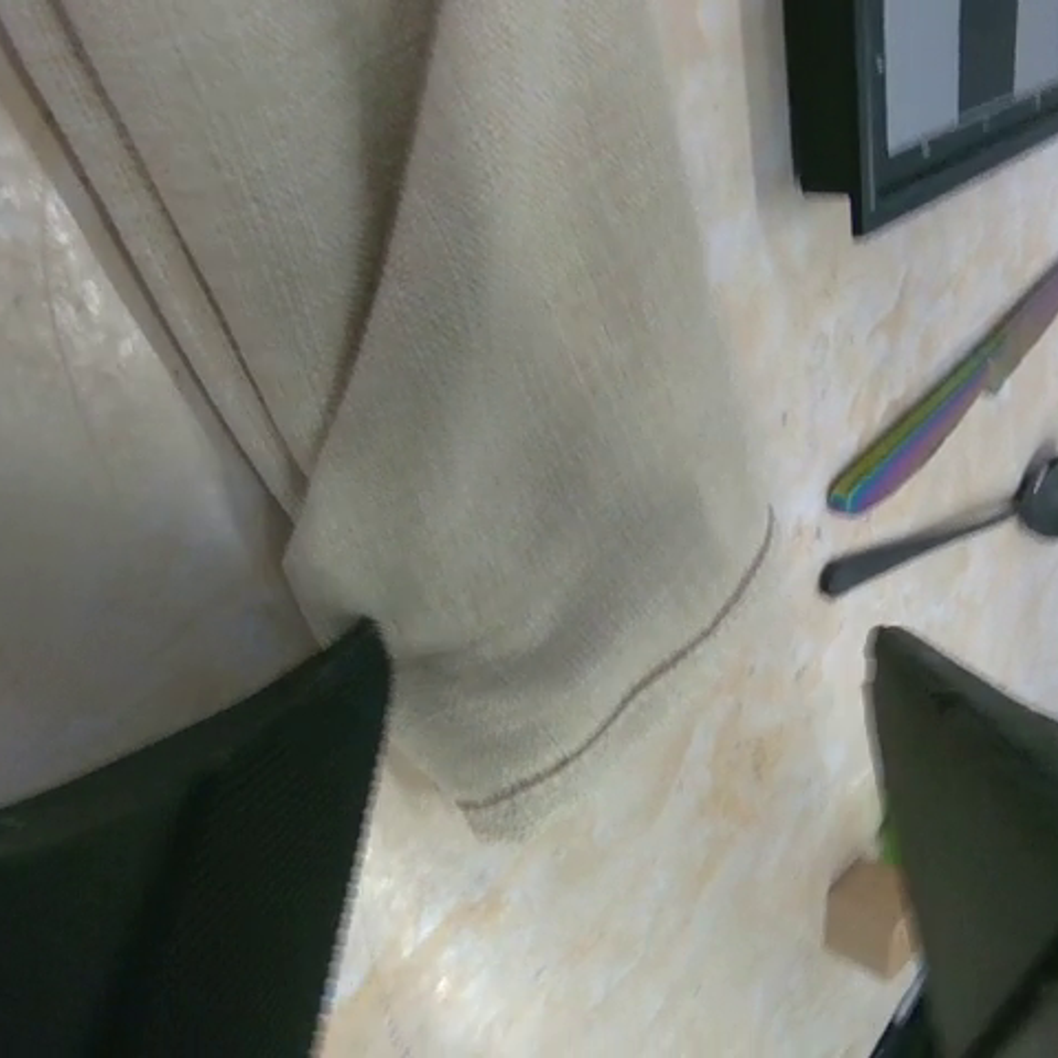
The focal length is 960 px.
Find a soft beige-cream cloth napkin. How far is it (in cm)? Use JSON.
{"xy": [386, 181], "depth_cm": 13.3}
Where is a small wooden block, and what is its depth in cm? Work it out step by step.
Position in the image: (867, 904)
Edge pixels: (870, 860), (870, 970)
Span in the image = 970 − 860 = 110 px
Physical span ≈ 3.5 cm
Distance = focal length × physical span ÷ span in the image = 960 × 3.5 ÷ 110 = 30.5 cm
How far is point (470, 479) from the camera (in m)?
0.14
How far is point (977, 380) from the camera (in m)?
0.32
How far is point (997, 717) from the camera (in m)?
0.10
